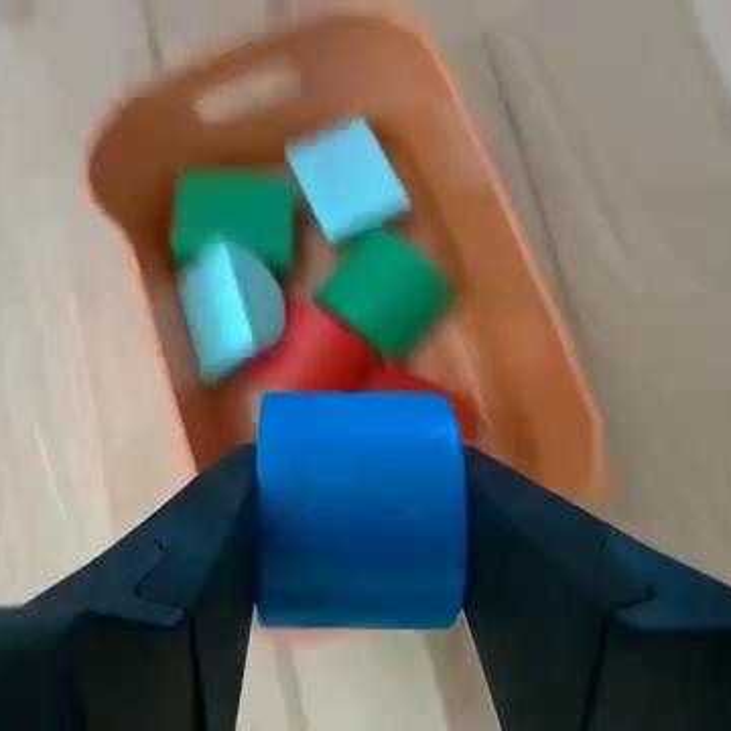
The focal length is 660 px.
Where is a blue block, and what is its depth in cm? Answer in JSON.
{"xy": [360, 506], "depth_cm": 8.9}
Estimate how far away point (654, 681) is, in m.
0.053
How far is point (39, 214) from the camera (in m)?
0.255
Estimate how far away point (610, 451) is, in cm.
20.1
